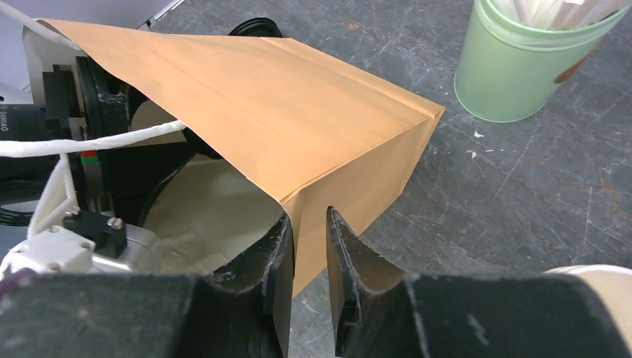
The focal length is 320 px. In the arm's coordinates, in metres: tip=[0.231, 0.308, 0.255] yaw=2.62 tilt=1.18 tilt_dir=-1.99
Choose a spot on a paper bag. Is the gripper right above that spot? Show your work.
Paper bag: pixel (321, 130)
Going straight down, the gripper lands at: (310, 216)
Gap right in the picture ≈ 0.001 m
Gap up in the picture ≈ 0.050 m
Picture right, in the arm's axes = (cos(yaw), sin(yaw)) = (cos(2.62), sin(2.62)) = (-0.867, 0.498)
Picture up, in the arm's axes = (-sin(yaw), cos(yaw)) = (-0.498, -0.867)
Move = gap right * picture right + gap up * picture up = 0.001 * (-0.867, 0.498) + 0.050 * (-0.498, -0.867) = (-0.026, -0.043) m
Target = tip + move = (0.231, 0.308) + (-0.026, -0.043) = (0.205, 0.265) m
Distance to move = sqrt((-0.026)^2 + (-0.043)^2) = 0.050 m
Lined up (within 0.02 m)? 0.050 >= 0.02, so no
